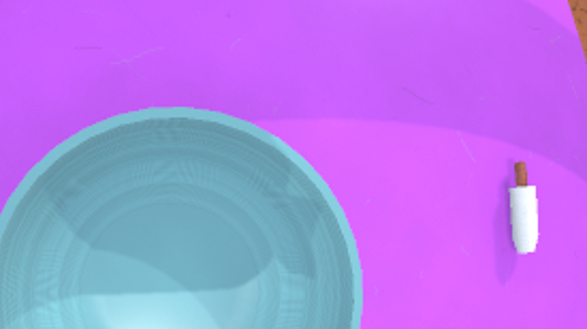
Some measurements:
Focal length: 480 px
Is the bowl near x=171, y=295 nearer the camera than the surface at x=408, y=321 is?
yes
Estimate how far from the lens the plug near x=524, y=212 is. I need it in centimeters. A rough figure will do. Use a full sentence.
The plug near x=524, y=212 is at a depth of 19 cm.
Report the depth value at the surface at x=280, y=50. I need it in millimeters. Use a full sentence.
The surface at x=280, y=50 sits 174 mm from the camera.
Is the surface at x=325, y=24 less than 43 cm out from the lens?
yes
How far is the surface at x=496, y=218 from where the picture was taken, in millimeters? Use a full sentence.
Looking through the camera, the surface at x=496, y=218 is about 199 mm away.
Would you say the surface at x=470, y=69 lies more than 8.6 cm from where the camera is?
yes
